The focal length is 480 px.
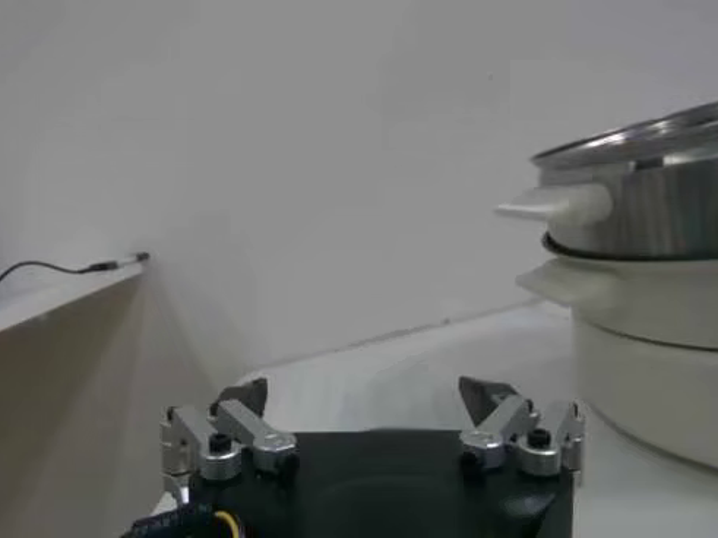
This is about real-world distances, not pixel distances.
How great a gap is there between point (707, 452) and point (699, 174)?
173mm

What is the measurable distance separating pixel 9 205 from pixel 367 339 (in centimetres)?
60.3

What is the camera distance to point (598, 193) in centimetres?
31.2

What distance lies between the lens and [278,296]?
0.734 metres

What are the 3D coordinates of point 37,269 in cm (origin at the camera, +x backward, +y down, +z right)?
(-74.2, 0.1, -51.6)

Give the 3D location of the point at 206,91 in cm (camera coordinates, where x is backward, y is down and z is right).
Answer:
(-68.0, -25.4, -21.9)

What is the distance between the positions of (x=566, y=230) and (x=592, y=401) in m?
0.145

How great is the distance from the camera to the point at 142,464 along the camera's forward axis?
806 mm

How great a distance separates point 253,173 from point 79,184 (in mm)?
276

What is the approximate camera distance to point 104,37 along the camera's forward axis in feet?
2.206

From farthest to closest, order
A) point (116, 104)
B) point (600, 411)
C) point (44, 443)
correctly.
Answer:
point (44, 443), point (116, 104), point (600, 411)

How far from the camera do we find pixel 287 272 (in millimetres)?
726

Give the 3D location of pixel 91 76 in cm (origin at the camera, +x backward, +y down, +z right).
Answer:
(-68.5, -28.1, -39.3)

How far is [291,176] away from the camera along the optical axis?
2.286 feet

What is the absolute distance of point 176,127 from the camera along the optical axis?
69.3 cm

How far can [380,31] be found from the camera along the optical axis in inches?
25.68

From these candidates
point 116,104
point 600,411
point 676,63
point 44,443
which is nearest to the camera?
point 600,411

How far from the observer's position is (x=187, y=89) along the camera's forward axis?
68.1 centimetres

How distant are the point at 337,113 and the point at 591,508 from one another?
0.552 metres

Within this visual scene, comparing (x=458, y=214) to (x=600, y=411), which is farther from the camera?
(x=458, y=214)

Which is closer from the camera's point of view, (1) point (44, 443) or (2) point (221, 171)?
(2) point (221, 171)

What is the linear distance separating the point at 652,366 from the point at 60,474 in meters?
0.928

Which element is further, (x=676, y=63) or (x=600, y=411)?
(x=676, y=63)
